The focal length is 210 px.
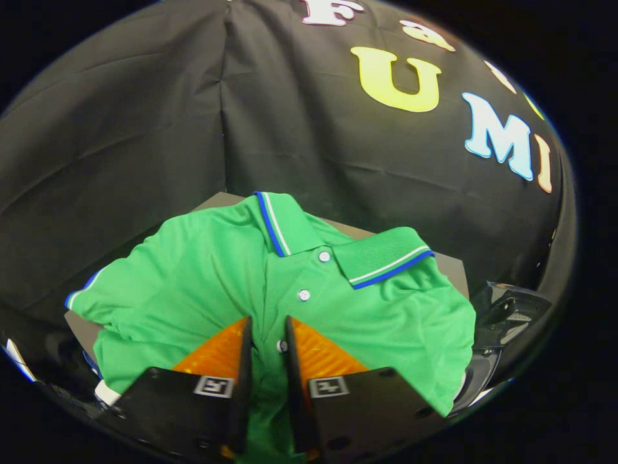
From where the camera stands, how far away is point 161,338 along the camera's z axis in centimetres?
10.7

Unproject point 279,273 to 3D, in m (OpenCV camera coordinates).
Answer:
(-0.025, 0.041, 0.176)

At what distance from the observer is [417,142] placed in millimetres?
594

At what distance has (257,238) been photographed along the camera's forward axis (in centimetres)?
20.6

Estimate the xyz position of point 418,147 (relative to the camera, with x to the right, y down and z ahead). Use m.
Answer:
(0.391, -0.332, 0.601)

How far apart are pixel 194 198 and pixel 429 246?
36.40 inches

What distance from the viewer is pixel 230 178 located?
0.775 metres

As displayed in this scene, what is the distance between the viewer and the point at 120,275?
137 mm

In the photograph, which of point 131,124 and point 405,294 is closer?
point 405,294

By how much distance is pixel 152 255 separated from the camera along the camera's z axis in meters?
0.171

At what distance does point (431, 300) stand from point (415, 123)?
69.2 centimetres

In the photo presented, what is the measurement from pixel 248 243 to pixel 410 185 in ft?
2.201

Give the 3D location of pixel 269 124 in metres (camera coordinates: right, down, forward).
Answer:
(-0.122, -0.438, 0.645)

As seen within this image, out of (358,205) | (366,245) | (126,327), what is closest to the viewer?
(126,327)

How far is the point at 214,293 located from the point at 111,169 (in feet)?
2.000

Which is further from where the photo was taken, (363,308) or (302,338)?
(363,308)

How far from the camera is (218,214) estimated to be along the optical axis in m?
0.227

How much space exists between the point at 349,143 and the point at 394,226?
1.267 feet

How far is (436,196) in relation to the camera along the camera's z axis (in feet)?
2.156

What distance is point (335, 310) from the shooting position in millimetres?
153

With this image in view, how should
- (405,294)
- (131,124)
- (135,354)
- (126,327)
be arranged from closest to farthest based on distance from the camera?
(135,354)
(126,327)
(405,294)
(131,124)

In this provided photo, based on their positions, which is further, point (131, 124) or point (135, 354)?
point (131, 124)

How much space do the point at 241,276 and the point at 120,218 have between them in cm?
61.6
